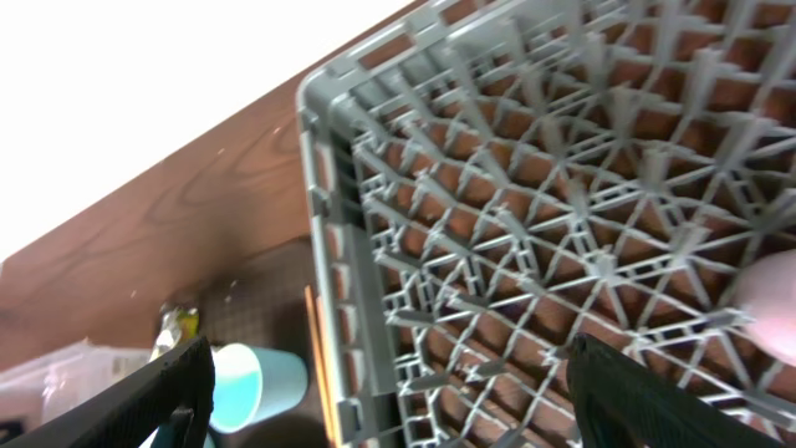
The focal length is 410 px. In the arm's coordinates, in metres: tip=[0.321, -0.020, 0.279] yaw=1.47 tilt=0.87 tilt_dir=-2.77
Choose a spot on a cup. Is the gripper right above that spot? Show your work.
Cup: pixel (261, 373)
Spot straight below the gripper: (556, 361)
Offset right in the picture ≈ -0.248 m
Offset up in the picture ≈ -0.014 m
Picture right, in the arm's axes = (cos(yaw), sin(yaw)) = (cos(1.47), sin(1.47)) = (0.101, 0.995)
Picture up, in the arm's axes = (-sin(yaw), cos(yaw)) = (-0.995, 0.101)
Move = offset right · picture right + offset up · picture up = -0.248 · (0.101, 0.995) + (-0.014) · (-0.995, 0.101) = (-0.011, -0.248) m
Target = tip + move = (0.321, -0.020) + (-0.011, -0.248) = (0.310, -0.268) m
Length of the move = √((-0.011)² + (-0.248)²) = 0.248 m
Lined up (within 0.02 m)? 0.248 ≥ 0.02, so no
